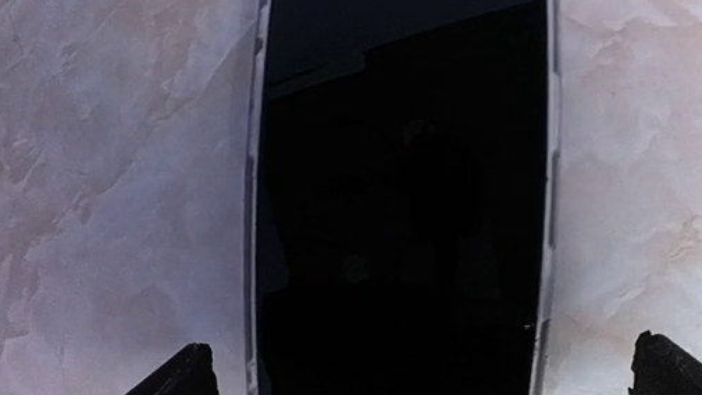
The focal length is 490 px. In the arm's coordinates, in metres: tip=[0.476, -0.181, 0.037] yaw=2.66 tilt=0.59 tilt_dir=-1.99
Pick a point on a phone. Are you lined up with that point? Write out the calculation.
Phone: at (406, 116)
Spot straight below the gripper: (427, 350)
Error right in the picture: about -0.003 m
Error up in the picture: about 0.056 m
Picture right, in the arm's axes = (cos(yaw), sin(yaw)) = (cos(2.66), sin(2.66)) = (-0.886, 0.463)
Picture up, in the arm's axes = (-sin(yaw), cos(yaw)) = (-0.463, -0.886)
Move = error right * picture right + error up * picture up = -0.003 * (-0.886, 0.463) + 0.056 * (-0.463, -0.886) = (-0.023, -0.051) m
Goal = tip + move = (0.476, -0.181) + (-0.023, -0.051) = (0.453, -0.232) m
Distance to move = sqrt((-0.023)^2 + (-0.051)^2) = 0.056 m
Lined up (within 0.02 m)? 0.056 >= 0.02, so no
